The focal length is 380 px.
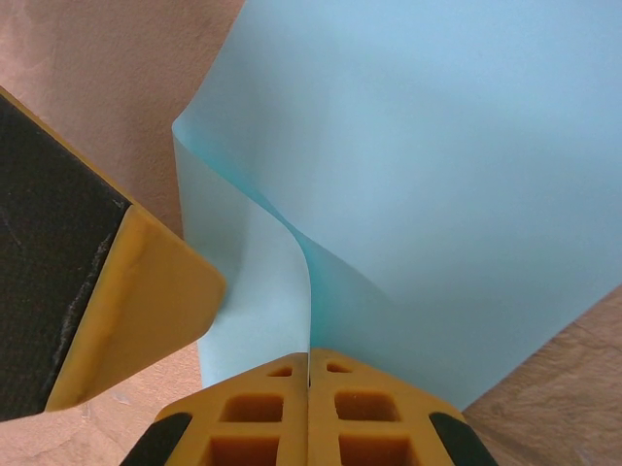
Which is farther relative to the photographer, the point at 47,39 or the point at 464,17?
the point at 47,39

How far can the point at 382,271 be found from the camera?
85mm

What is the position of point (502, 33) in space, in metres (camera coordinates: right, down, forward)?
(0.036, -0.037, 0.071)

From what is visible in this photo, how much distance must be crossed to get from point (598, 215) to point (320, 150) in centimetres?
5.5

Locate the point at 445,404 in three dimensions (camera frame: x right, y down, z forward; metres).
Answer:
(0.024, 0.030, 0.066)

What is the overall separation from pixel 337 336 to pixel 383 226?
29 millimetres

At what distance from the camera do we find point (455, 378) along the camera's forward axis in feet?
0.26

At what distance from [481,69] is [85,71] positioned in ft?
0.39

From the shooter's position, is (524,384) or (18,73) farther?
(18,73)

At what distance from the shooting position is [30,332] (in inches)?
2.22

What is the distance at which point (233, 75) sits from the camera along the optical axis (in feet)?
0.32

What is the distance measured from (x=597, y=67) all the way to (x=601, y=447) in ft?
0.22

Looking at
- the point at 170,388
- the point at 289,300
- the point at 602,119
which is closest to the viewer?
the point at 602,119

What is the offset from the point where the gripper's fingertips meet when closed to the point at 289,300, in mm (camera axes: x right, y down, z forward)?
(-6, -17, 1)

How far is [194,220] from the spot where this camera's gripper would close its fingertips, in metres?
0.05

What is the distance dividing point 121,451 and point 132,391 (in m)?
0.03

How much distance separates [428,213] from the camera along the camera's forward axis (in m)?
0.08

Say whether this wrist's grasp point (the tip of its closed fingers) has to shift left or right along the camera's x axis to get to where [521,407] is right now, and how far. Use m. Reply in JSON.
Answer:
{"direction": "right", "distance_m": 0.042}

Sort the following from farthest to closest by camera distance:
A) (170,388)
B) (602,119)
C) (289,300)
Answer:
(170,388) > (289,300) > (602,119)

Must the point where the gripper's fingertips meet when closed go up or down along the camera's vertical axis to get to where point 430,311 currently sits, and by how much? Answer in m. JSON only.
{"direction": "up", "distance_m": 0.017}

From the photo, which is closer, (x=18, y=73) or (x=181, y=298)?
(x=181, y=298)

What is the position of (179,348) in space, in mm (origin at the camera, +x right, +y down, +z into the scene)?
(-28, 26, 83)

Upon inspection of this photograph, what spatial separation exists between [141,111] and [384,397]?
10.1cm

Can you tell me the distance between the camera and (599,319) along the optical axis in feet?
0.22

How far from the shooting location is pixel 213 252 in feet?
0.34

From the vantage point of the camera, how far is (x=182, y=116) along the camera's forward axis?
10.6cm

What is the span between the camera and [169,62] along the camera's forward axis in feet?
0.35
